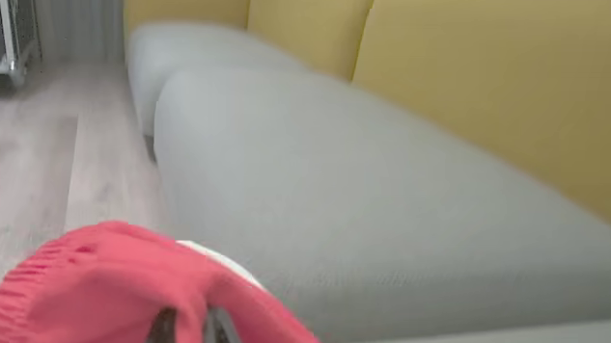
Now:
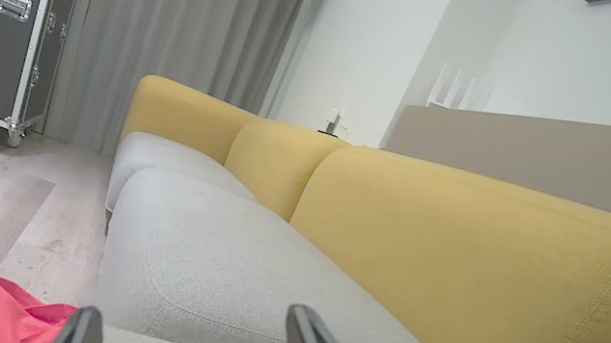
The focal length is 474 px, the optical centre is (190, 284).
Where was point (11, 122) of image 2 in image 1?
[8, 62]
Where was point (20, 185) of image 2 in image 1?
[45, 132]
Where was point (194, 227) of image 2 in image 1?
[274, 146]
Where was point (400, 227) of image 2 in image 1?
[515, 61]
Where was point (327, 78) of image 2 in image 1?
out of view
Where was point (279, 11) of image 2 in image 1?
out of view
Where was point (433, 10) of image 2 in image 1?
out of view
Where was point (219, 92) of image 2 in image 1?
out of view
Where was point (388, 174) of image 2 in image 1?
out of view
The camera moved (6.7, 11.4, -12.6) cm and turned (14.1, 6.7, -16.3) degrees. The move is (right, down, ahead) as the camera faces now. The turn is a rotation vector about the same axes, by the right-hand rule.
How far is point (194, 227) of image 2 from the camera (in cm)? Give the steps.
Same point in image 1: (274, 146)
Lens distortion: small
Corrected for the turn = (274, 146) rotated by (-14.1, -6.7, 16.3) degrees = (234, 286)
Disparity in y = 286 - 227 = 59 px
Pixels from centre = 286 - 284 = 2 px
Depth = (focal length * move down - pixels from centre * move ahead) / disparity = (474 * 11.4 - 2 * (-12.6)) / 59 = (5403.6 - (-25.2)) / 59 = 5428.8 / 59 = 92.0 cm
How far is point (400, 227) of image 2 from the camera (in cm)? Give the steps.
Same point in image 1: (515, 61)
Lens distortion: too large to triangulate
Estimated depth ~ 111.1 cm
